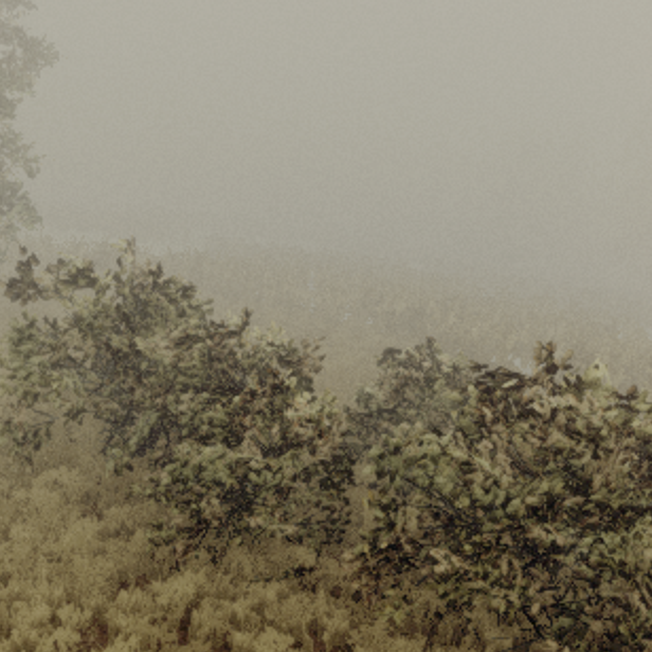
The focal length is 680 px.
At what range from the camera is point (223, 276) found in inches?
1230

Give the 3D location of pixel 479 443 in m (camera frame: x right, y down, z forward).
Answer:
(1.78, 1.36, 7.62)

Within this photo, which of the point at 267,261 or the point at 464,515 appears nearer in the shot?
the point at 464,515

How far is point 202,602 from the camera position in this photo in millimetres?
7437

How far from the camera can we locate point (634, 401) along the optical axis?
268 inches

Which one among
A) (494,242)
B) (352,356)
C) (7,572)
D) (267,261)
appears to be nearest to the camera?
(7,572)

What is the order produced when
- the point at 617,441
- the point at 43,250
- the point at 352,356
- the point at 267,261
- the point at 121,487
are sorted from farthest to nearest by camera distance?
the point at 267,261 → the point at 43,250 → the point at 352,356 → the point at 121,487 → the point at 617,441

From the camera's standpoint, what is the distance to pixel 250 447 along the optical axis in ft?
27.7

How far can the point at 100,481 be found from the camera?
1093cm

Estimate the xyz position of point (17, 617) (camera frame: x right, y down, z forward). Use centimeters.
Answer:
(-310, 297, 711)

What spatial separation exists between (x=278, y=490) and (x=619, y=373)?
14076 millimetres

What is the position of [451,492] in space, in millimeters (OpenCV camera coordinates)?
(1451, 1893, 7546)

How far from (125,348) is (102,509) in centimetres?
239

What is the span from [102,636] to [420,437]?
13.2ft

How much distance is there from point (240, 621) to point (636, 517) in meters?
4.47

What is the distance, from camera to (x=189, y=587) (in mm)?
7459

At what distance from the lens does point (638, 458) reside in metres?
7.85

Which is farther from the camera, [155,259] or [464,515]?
[155,259]

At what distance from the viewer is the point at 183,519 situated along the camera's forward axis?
9338 mm

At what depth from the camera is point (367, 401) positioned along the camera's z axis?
12.1m

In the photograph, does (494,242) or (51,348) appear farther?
(494,242)
